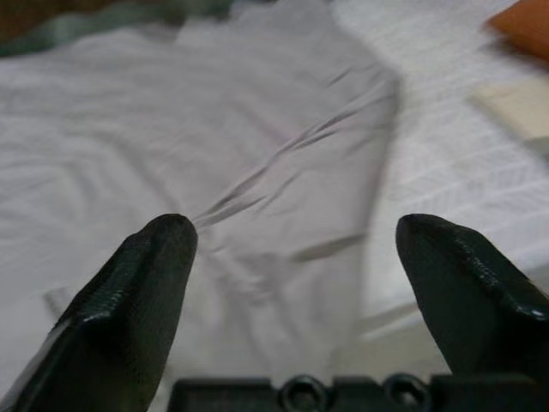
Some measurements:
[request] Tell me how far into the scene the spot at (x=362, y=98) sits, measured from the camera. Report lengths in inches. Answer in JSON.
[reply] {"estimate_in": 20}
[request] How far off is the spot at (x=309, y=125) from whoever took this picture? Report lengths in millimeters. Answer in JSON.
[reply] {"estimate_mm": 539}
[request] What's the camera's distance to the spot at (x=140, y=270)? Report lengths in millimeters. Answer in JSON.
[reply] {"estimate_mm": 68}
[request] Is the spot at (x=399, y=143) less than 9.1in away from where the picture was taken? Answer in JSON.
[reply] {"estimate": false}
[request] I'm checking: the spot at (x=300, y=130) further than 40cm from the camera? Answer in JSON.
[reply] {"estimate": true}
